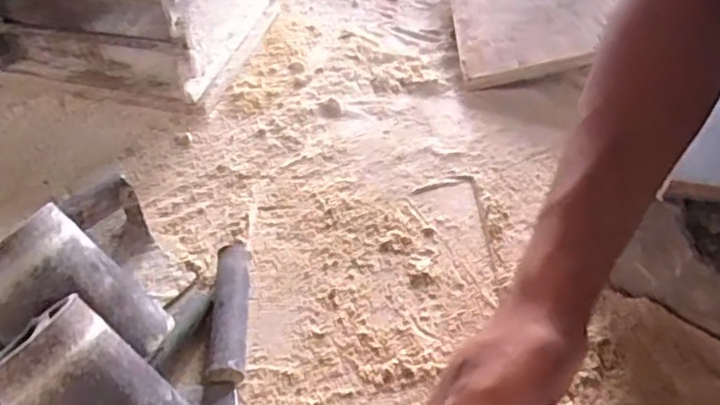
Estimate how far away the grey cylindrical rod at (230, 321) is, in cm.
44.2
